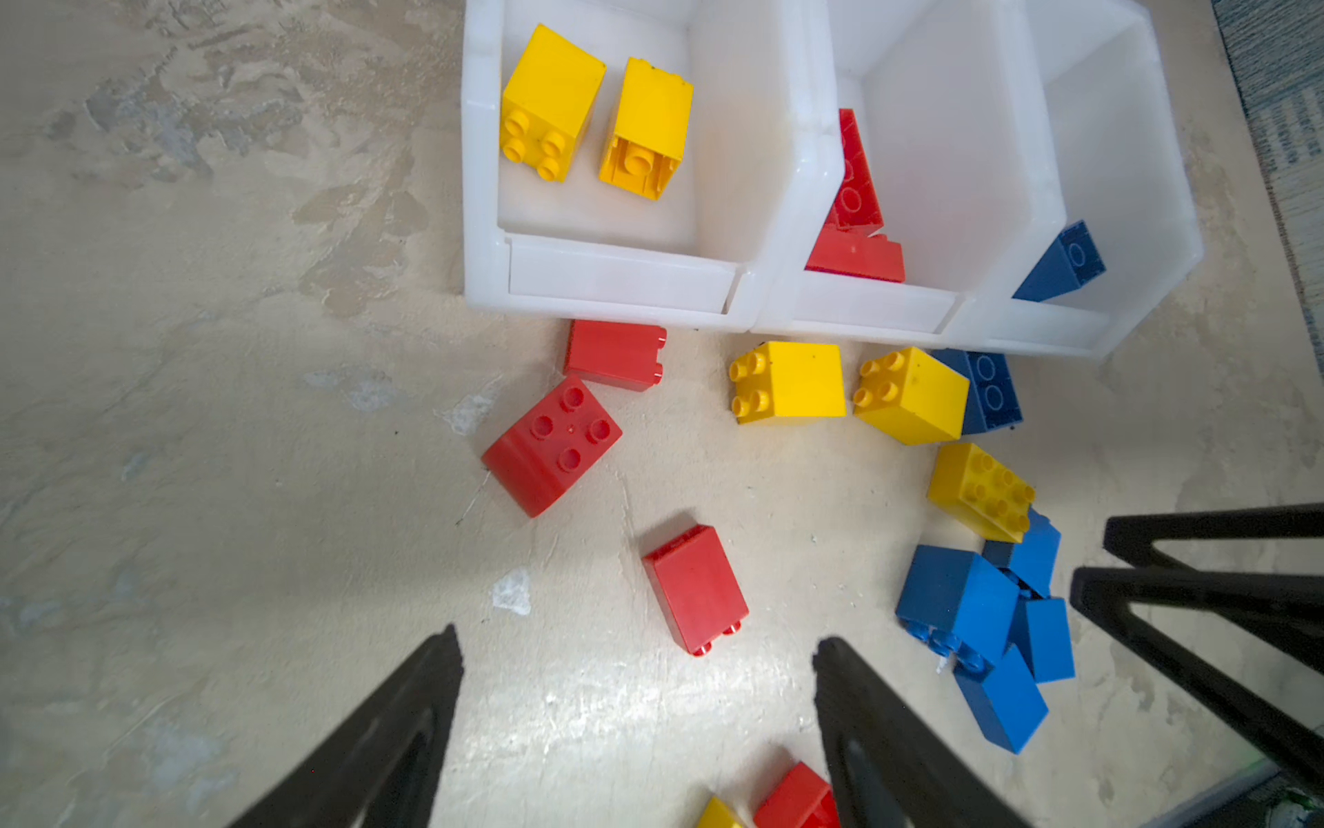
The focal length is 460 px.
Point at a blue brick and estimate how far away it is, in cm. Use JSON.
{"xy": [1004, 700], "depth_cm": 23.0}
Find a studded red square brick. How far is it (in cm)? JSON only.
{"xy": [567, 432], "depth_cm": 18.2}
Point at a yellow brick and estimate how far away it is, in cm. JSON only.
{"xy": [549, 96], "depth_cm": 18.7}
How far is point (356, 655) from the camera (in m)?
0.164
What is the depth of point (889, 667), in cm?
23.0
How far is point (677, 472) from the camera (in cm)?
21.2
